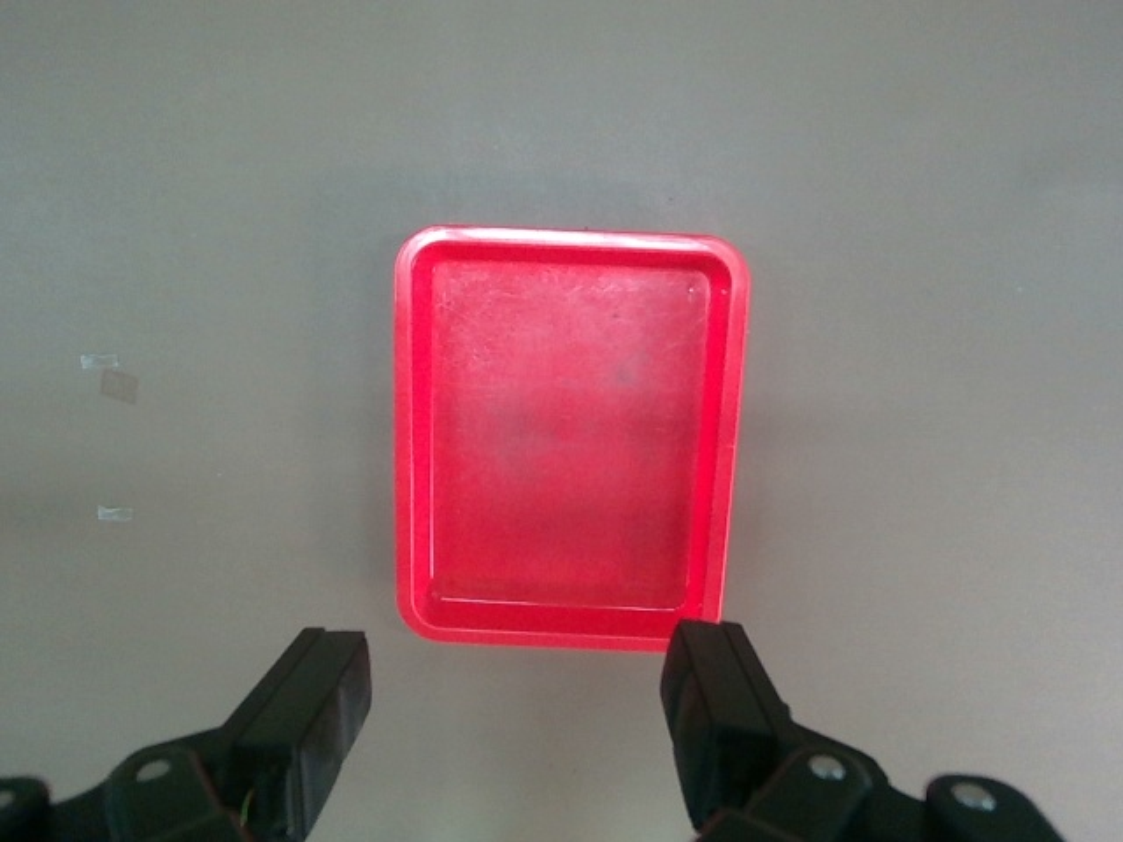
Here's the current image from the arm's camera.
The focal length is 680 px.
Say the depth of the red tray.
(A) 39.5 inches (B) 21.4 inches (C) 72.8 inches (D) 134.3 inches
B
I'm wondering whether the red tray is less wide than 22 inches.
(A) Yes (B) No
A
